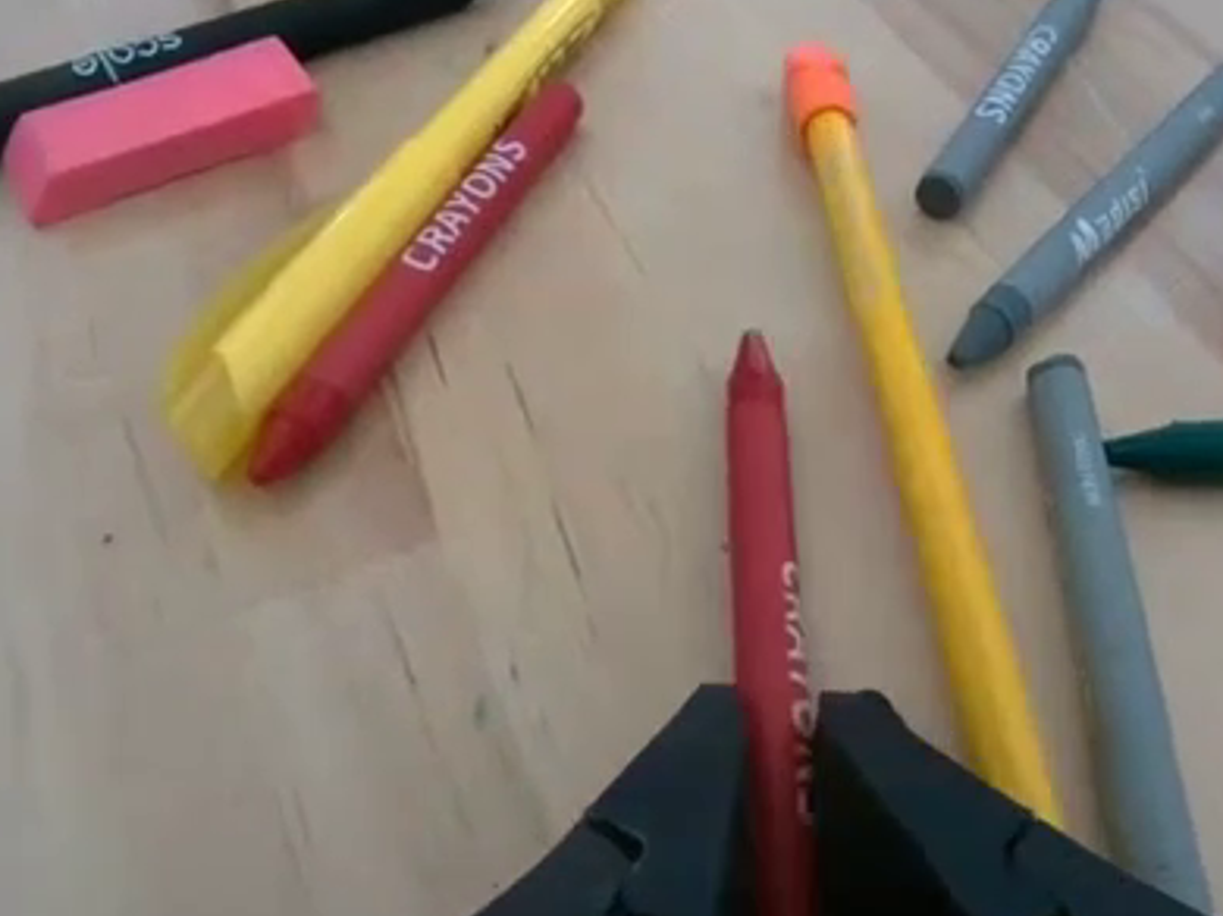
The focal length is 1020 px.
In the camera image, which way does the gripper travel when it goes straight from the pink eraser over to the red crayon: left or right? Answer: right
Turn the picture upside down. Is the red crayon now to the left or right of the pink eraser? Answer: left
